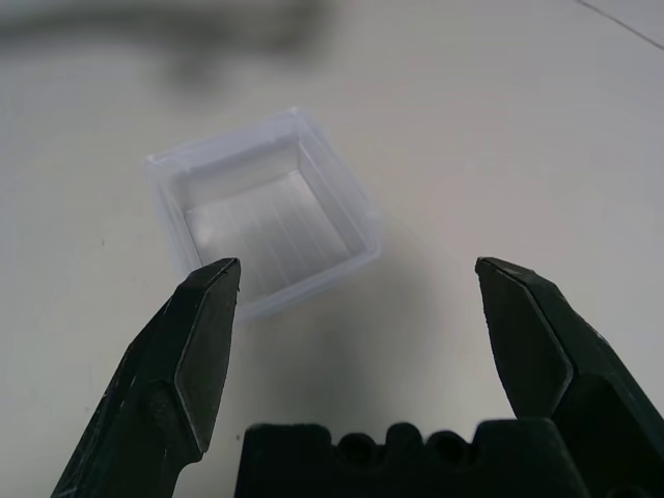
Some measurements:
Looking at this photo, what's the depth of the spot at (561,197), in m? Roughly 0.26 m from the viewpoint.
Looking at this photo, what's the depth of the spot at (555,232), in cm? Close to 24 cm.
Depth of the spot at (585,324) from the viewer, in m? Maybe 0.09 m.
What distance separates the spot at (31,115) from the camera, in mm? Around 316 mm.
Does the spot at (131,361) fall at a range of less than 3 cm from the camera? No
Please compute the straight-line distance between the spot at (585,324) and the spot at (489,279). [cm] I'd say 3 cm.
